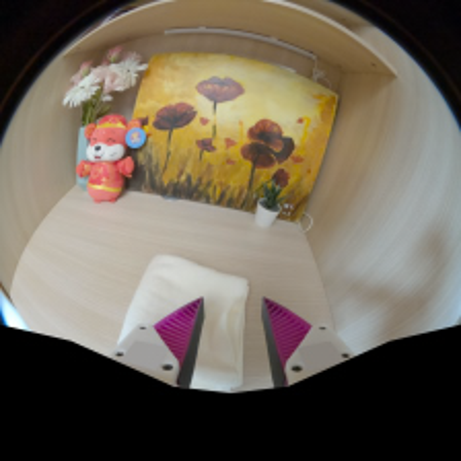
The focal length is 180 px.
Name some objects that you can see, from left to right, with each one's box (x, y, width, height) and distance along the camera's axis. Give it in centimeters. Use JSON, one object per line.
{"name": "red plush bear toy", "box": [76, 115, 64, 89], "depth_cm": 32.9}
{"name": "white folded towel", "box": [119, 255, 130, 136], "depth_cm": 22.3}
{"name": "yellow poppy flower painting", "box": [128, 54, 210, 168], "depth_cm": 36.4}
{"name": "small white potted plant", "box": [255, 169, 33, 59], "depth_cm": 42.5}

